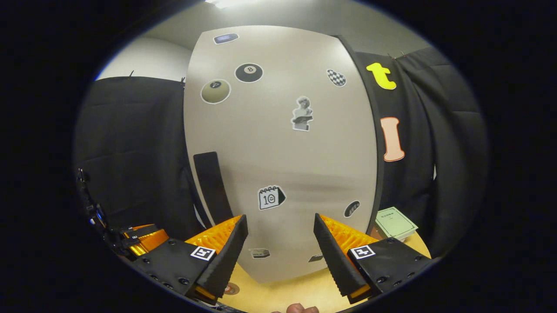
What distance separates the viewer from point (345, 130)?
0.23 meters

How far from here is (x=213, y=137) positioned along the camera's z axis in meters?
0.19

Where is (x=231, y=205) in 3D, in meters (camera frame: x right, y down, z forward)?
(-0.080, 0.087, 0.211)

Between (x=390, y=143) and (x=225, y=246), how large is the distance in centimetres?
92.9

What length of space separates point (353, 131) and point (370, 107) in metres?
0.08

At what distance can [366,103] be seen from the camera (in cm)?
22.9

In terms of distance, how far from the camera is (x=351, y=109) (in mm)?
227

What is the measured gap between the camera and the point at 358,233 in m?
0.09

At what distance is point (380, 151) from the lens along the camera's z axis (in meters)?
0.25

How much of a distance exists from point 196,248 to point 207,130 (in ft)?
0.60

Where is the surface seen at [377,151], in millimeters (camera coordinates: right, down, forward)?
(212, -22, 247)

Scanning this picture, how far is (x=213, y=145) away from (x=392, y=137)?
3.004 feet

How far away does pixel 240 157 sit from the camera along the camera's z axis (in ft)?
0.67

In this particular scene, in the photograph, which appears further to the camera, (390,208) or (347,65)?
(390,208)

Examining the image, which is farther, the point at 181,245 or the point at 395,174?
the point at 395,174

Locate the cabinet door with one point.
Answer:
[282,143]

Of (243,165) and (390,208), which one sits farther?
(390,208)

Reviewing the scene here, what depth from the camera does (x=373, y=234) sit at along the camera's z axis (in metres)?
0.45
